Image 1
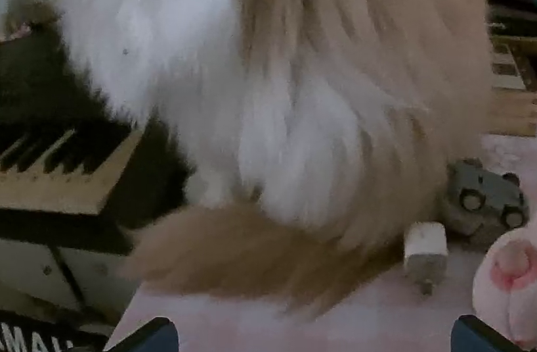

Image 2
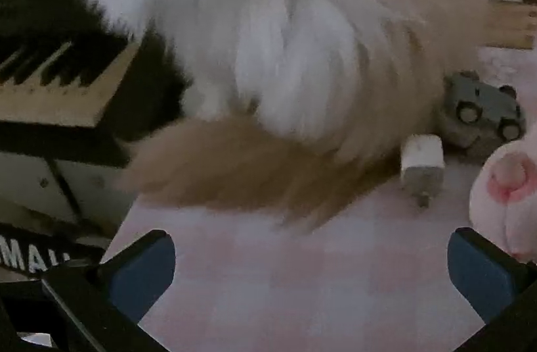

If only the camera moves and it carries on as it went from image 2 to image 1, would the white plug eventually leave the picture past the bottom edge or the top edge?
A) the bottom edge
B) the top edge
A
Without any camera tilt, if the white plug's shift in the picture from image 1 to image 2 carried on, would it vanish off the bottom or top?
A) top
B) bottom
A
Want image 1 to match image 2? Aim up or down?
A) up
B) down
B
